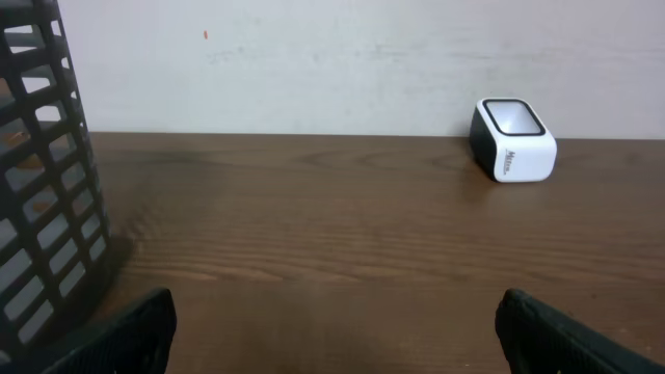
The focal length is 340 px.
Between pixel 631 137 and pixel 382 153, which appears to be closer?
pixel 382 153

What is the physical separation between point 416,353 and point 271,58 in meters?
0.47

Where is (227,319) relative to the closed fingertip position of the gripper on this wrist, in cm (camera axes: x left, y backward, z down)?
(9.1, -18.9, 7.8)

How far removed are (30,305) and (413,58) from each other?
0.54 m

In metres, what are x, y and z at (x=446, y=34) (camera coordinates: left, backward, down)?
(-0.174, -0.528, -0.241)

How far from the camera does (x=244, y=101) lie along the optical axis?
58.0 cm

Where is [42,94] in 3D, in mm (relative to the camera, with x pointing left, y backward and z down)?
(191, -217, -61)

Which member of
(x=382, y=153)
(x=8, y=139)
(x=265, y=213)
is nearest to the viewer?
(x=8, y=139)

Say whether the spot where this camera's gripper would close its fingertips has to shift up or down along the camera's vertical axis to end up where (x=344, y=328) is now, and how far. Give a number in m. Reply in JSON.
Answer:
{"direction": "down", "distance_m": 0.083}

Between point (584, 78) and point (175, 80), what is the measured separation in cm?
69.0

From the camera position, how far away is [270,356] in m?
0.26

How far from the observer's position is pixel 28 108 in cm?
20.6

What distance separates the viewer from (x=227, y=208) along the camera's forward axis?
0.42 m

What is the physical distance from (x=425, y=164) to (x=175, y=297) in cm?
38.4

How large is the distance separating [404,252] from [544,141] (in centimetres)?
26.6

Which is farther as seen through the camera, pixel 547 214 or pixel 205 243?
pixel 547 214

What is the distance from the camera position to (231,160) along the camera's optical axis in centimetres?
52.4

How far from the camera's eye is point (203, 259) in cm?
34.3

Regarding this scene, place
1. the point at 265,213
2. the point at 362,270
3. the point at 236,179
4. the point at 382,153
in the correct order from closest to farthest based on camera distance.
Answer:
the point at 362,270
the point at 265,213
the point at 236,179
the point at 382,153

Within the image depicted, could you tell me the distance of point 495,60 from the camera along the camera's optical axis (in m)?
0.55

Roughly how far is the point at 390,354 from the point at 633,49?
2.067 ft

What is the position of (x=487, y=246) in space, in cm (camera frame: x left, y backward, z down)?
(-16.5, -36.5, 6.4)

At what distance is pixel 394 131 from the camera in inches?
24.12

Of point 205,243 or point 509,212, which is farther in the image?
point 509,212

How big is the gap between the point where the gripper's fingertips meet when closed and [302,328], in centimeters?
20.2

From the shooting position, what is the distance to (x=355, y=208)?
42.4 centimetres

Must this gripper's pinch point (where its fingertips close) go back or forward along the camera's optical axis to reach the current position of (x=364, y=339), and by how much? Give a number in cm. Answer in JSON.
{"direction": "forward", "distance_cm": 17.5}
